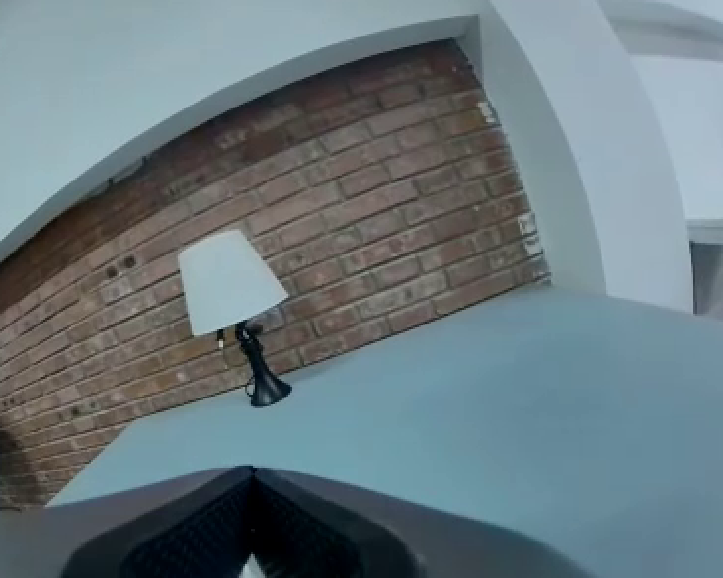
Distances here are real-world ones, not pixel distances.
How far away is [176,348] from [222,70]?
0.690 m

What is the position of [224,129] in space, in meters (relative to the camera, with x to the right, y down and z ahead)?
(-0.316, -0.416, 0.660)

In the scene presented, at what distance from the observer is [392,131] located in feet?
2.412

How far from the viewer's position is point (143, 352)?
25.83 inches

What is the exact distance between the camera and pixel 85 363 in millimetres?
620

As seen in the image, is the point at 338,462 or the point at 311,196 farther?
the point at 311,196

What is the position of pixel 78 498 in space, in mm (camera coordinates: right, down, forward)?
(-498, 395, 303)

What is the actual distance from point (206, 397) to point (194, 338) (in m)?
0.173

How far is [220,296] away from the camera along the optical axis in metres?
0.489

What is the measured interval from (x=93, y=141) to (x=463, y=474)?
0.907m

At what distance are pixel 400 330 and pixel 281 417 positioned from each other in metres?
0.382

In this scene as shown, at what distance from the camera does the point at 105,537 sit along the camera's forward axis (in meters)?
0.035

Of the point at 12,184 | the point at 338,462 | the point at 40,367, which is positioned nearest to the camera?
the point at 338,462

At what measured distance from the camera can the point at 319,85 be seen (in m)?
0.695

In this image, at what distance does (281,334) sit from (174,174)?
502mm

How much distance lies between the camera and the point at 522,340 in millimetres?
529

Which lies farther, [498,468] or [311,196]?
[311,196]

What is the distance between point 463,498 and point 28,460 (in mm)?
1499

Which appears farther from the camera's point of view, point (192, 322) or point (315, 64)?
point (315, 64)

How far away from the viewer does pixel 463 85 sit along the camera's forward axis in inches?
29.94

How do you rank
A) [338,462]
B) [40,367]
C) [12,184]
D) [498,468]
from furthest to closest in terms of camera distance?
[40,367], [12,184], [338,462], [498,468]

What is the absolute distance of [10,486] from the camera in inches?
21.52

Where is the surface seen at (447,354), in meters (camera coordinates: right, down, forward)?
(0.165, 0.119, 0.576)
